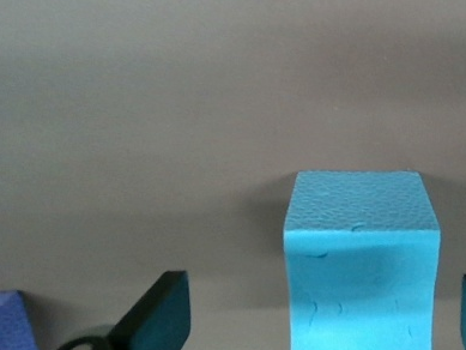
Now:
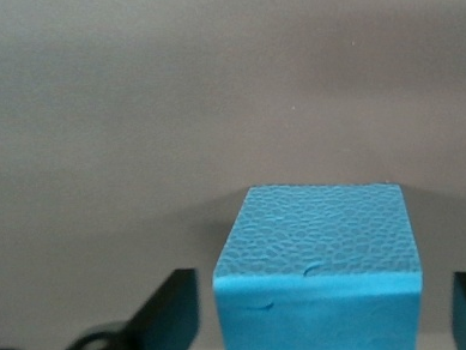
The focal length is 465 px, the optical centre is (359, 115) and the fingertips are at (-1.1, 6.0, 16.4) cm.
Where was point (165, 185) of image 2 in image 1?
[231, 168]
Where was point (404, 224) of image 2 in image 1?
[424, 199]
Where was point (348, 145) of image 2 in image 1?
[378, 139]
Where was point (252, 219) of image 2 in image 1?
[304, 194]
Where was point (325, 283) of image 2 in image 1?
[367, 238]
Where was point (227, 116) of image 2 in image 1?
[282, 114]
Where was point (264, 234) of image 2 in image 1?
[316, 204]
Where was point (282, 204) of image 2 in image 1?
[326, 184]
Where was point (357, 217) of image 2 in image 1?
[387, 194]
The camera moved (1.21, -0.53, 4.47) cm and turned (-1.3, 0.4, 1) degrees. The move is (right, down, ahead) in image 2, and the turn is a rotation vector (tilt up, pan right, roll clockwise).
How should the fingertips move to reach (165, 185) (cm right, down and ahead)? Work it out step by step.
In image 1: (231, 168)
Lens distortion: small
With the camera's turn undone = (231, 168) rotated by (1.3, -0.4, -1) degrees = (229, 160)
Disparity in x = 229 - 165 = 64 px
Pixels from centre = 229 - 359 = -130 px
Depth = (focal length · move right - pixels from centre · move ahead) / disparity = (465 · 1.21 - (-130) · 4.47) / 64 = (562.65 - (-581.1)) / 64 = 1143.75 / 64 = 17.9 cm
Right of the camera = (x - centre x) · depth / focal length = (165 - 359) · 17.9 / 465 = -7.5 cm
Down from the camera = (y - centre y) · depth / focal length = (185 - 115) · 17.9 / 465 = 2.7 cm
Offset = (right, down, depth) - fingertips = (-7.5, 2.7, 17.9) - (-1.1, 6.0, 16.4) = (-6.4, -3.3, 1.5) cm
Is that point where the fingertips would close? no
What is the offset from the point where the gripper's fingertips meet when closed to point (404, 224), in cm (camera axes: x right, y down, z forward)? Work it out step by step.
In image 1: (424, 199)
Lens distortion: small
With the camera's turn undone = (424, 199) rotated by (1.3, -0.4, -1) degrees = (422, 187)
Disparity in y = 187 - 224 = -37 px
Pixels from centre = 187 - 115 = 72 px
Depth = (focal length · move down - pixels from centre · move ahead) / disparity = (465 · (-0.53) - 72 · 4.47) / (-37) = (-246.45 - 321.84) / (-37) = -568.29 / (-37) = 15.4 cm
Right of the camera = (x - centre x) · depth / focal length = (404 - 359) · 15.4 / 465 = 1.5 cm
Down from the camera = (y - centre y) · depth / focal length = (224 - 115) · 15.4 / 465 = 3.6 cm
Offset = (right, down, depth) - fingertips = (1.5, 3.6, 15.4) - (-1.1, 6.0, 16.4) = (2.6, -2.4, -1.0) cm
Is that point where the fingertips would close? no
